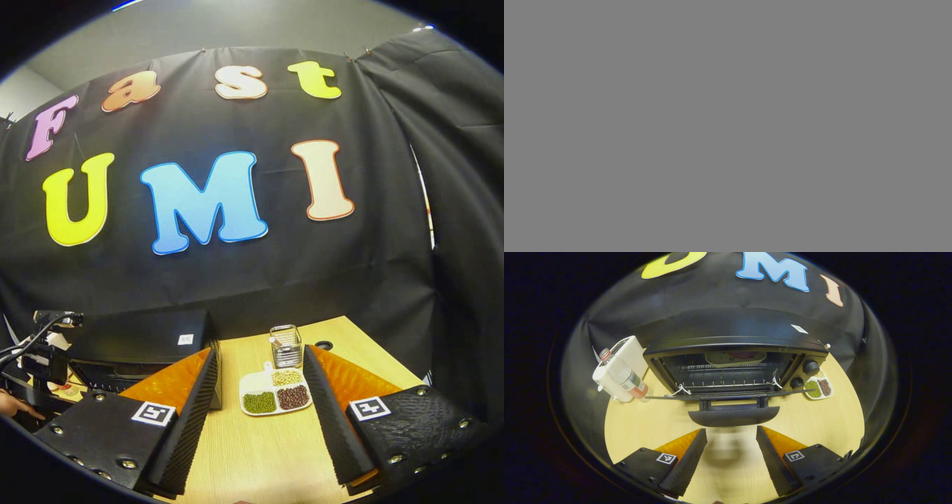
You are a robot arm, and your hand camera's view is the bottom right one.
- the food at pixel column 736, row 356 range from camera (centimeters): 28.3
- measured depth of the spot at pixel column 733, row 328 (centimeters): 15.9
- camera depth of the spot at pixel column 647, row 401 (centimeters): 27.2
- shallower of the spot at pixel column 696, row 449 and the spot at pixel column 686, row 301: spot at pixel column 696, row 449
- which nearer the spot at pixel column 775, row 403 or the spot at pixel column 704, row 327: spot at pixel column 704, row 327
